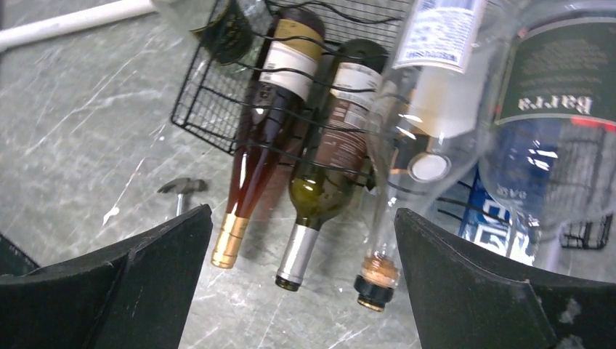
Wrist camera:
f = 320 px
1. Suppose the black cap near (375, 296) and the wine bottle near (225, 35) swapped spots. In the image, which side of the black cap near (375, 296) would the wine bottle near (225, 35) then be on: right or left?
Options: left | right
right
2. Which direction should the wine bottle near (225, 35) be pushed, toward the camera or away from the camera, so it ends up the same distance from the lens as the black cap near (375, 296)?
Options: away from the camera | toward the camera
toward the camera
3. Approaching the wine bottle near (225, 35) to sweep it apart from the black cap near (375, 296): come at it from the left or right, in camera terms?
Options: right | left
right
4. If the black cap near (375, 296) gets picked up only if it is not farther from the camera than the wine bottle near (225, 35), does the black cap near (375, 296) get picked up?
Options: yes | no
yes
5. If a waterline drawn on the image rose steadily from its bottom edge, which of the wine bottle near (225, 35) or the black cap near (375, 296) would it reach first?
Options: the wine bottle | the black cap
the black cap
